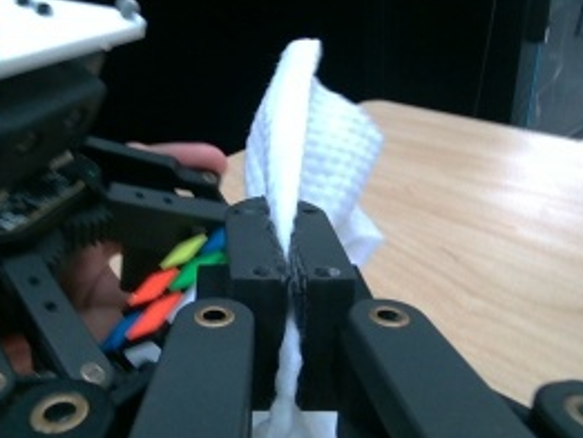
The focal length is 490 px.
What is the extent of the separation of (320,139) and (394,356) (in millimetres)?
78

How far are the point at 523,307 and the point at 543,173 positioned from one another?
19.4 cm

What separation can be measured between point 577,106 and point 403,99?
29.22 inches

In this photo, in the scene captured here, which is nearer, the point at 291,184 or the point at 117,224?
the point at 291,184

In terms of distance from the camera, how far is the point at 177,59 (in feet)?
3.324

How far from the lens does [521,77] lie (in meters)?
1.422

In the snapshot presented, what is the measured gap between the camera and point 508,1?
1.282 m

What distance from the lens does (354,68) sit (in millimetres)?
1460

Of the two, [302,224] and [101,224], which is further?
[101,224]

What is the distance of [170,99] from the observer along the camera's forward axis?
1021 millimetres

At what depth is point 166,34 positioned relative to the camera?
981 millimetres

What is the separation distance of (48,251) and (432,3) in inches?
54.85

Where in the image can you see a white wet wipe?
[311,148]

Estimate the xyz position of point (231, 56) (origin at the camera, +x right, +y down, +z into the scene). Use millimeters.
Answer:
(-144, -381, 1125)

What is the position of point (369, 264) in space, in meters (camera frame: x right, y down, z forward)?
(0.056, 0.033, 0.367)

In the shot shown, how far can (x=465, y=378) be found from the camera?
60 mm

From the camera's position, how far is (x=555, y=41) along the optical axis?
157.0cm

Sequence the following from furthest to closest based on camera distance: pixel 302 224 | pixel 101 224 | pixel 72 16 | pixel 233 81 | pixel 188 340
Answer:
pixel 233 81, pixel 101 224, pixel 72 16, pixel 302 224, pixel 188 340
